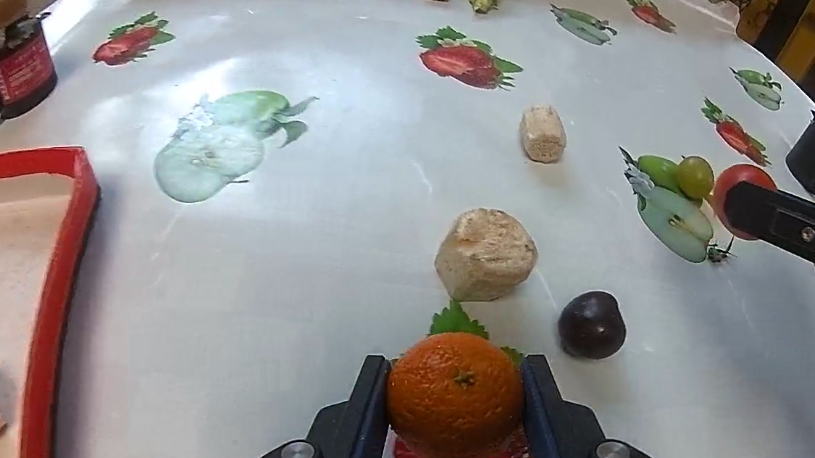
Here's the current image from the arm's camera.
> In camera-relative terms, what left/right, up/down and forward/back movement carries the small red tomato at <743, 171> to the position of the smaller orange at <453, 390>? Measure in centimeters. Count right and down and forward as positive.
[-12.2, 6.6, -5.7]
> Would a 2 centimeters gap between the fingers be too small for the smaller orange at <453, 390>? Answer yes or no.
yes
